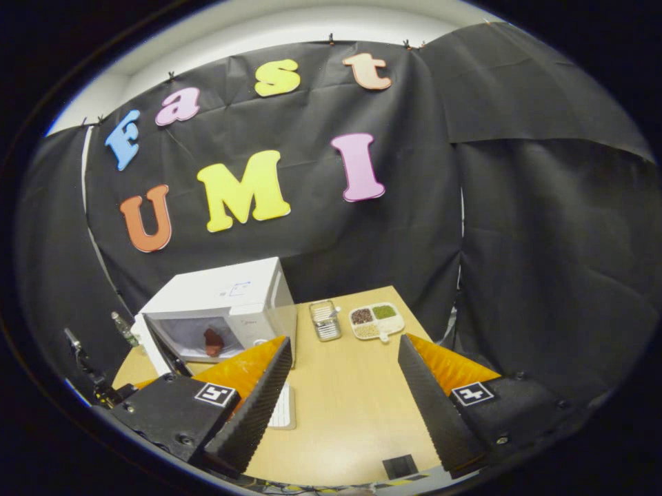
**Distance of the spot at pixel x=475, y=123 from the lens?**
600 millimeters

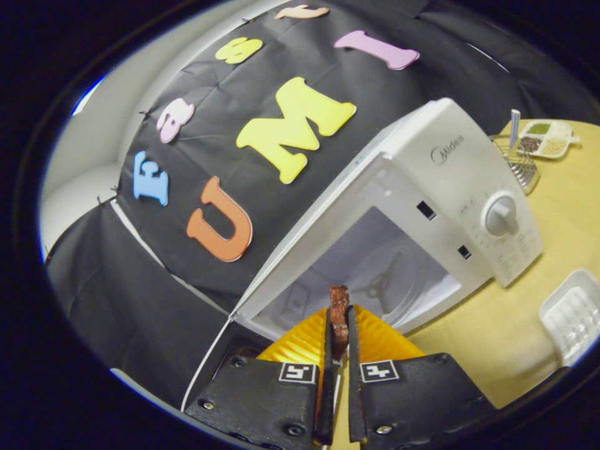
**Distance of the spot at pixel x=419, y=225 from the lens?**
157 millimeters

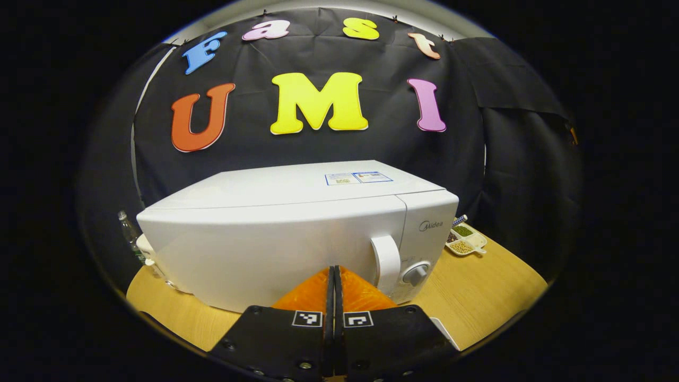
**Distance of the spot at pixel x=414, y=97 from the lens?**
549 millimeters

